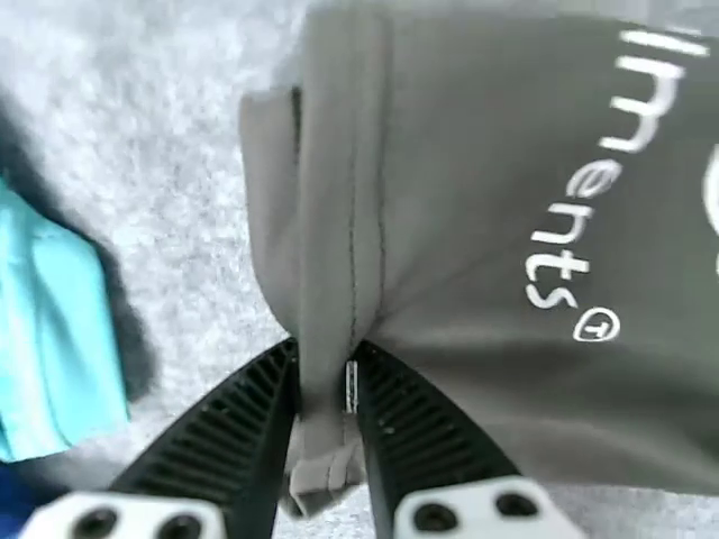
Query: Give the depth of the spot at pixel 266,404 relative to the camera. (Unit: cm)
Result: The depth is 10.3 centimeters.
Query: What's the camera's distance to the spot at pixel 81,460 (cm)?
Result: The depth is 19.2 centimeters.
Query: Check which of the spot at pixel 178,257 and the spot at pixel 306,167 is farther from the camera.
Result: I think the spot at pixel 178,257.
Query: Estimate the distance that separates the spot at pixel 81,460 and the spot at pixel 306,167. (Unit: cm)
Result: 14.9 centimeters
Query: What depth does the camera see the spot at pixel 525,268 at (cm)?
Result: Around 14.5 centimeters.
